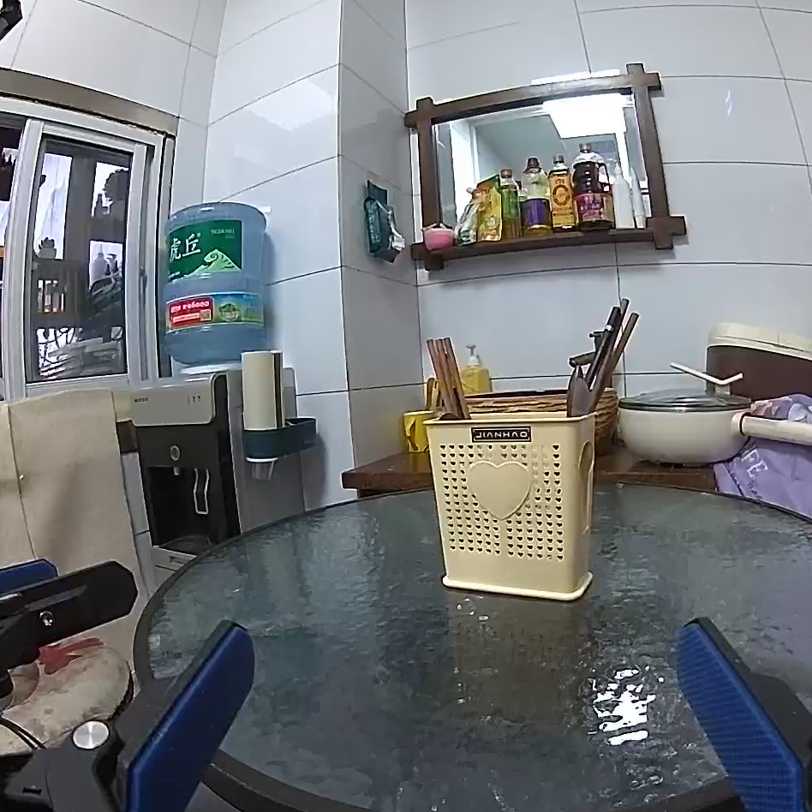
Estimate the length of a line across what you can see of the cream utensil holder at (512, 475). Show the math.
Real size ≈ 16.0 cm
Opposite edges: (506, 593), (511, 413)
Apparent size = √((511 - 506)² + (593 - 413)²) = 180 px
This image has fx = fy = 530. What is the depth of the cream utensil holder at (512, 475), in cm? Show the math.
Distance from the camera = focal length · real size / apparent size = 530 · 16.0 / 180 = 47.1 cm
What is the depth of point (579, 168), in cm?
119.7
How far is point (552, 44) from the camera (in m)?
1.21
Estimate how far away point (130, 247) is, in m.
1.10
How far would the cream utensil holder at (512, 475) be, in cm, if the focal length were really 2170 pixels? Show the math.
Distance from the camera = focal length · real size / apparent size = 2170 · 16.0 / 180 = 192.9 cm
